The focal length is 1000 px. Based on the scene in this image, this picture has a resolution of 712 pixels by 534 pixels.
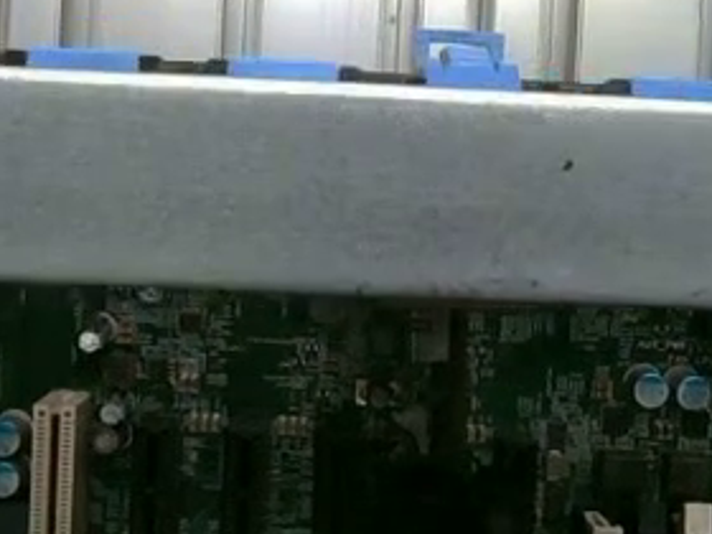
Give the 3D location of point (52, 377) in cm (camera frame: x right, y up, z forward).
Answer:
(-6.9, -2.5, 23.3)

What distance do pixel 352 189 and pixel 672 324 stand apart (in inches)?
6.72

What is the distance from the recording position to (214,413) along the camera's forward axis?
23.4 cm

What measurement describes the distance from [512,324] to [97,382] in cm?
9.6

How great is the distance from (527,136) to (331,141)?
0.051 ft

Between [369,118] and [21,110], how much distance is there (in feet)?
0.088

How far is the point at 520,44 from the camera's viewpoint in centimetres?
24.5

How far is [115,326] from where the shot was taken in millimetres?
232

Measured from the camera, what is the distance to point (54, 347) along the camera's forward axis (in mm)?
232

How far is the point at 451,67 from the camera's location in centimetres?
11.0

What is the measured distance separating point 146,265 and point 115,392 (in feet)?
0.522

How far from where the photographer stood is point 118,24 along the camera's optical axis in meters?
0.246

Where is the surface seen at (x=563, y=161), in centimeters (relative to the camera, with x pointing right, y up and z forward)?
(1.7, 0.8, 7.9)

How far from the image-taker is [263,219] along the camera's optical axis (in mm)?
79

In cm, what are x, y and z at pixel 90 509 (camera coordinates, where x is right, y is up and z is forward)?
(-6.1, -5.5, 23.6)

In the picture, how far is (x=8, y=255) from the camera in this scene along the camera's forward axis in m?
0.079

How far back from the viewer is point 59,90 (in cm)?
7.7
